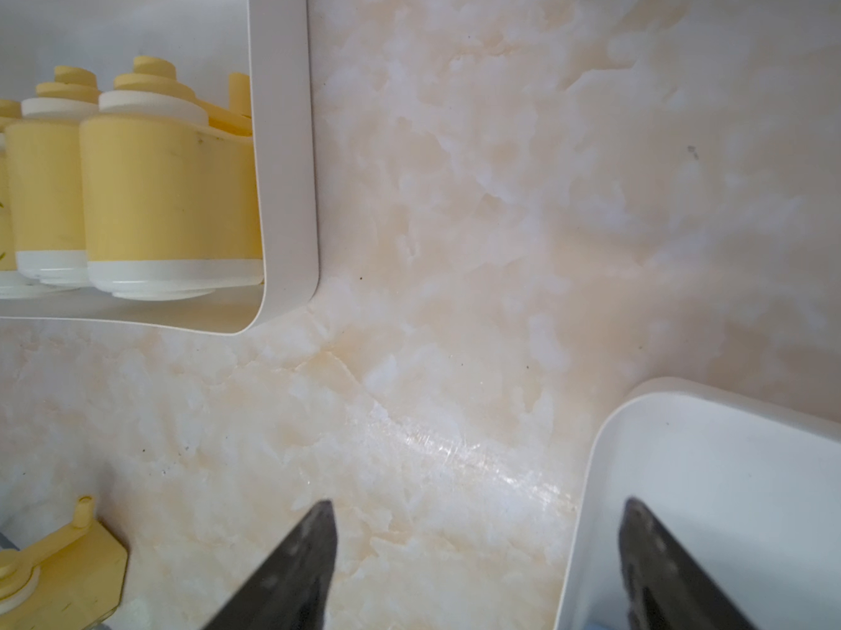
How far does the arm still need to advance before the fingertips are even with the white storage box @ (198,2)?
22.3 cm.
Which way, and how far, should the hand shift sideways to be centered on the yellow sharpener @ (37,594)?
Something like 27.8 cm to the left.
How far must the end effector travel sideways and vertically to aim directly at the white storage box @ (198,2)?
Approximately 16.5 cm to the left and 12.2 cm up.
How much more forward travel do the fingers need to be level with the yellow sharpener @ (37,594)?
About 9.1 cm along the axis.
Need the vertical delta between the gripper's pointing axis and the yellow sharpener @ (37,594) in tool coordinates.
18.6 cm down in the tool frame.
